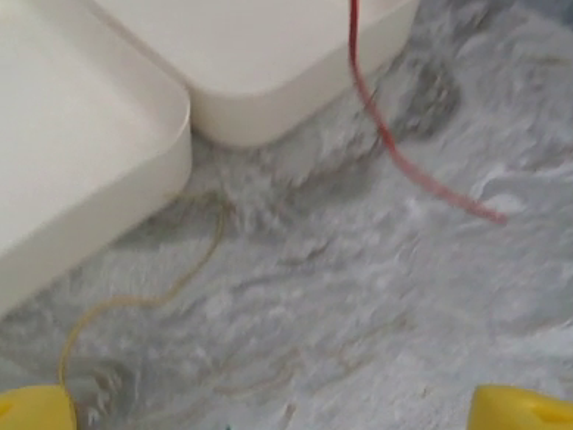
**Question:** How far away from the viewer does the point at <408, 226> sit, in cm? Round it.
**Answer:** The z-distance from the camera to the point at <408, 226> is 45 centimeters.

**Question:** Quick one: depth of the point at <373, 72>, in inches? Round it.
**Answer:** The point at <373, 72> appears at a camera distance of 21 inches.

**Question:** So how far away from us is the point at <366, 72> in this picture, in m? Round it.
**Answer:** The point at <366, 72> is at a depth of 0.53 meters.

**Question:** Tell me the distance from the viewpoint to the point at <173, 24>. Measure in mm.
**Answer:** From the lens, the point at <173, 24> is about 578 millimeters away.

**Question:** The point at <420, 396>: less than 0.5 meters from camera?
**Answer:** Yes.

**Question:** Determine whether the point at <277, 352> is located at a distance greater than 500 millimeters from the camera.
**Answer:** No.

